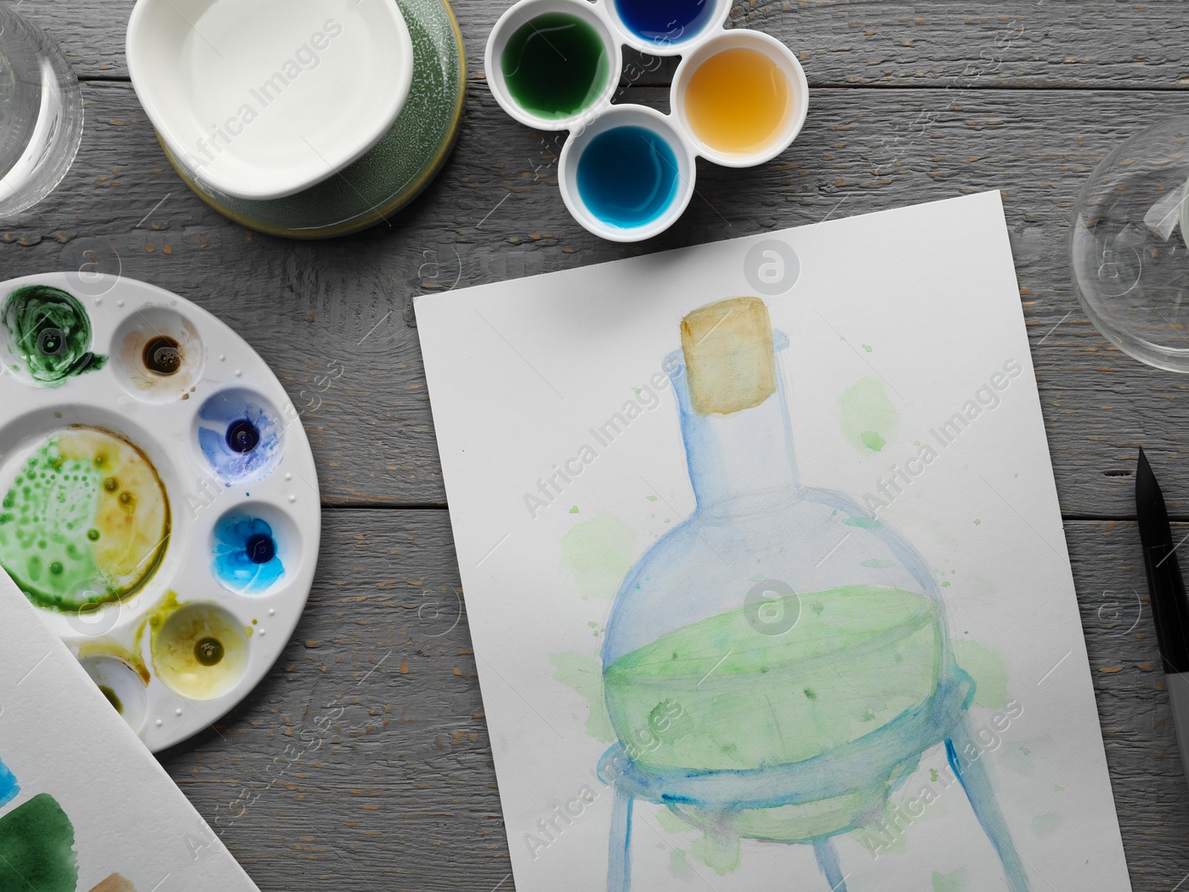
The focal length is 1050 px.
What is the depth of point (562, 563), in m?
0.37
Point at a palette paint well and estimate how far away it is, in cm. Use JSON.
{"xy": [738, 100], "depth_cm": 36.4}
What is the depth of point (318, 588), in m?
0.38
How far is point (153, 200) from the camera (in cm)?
38.1
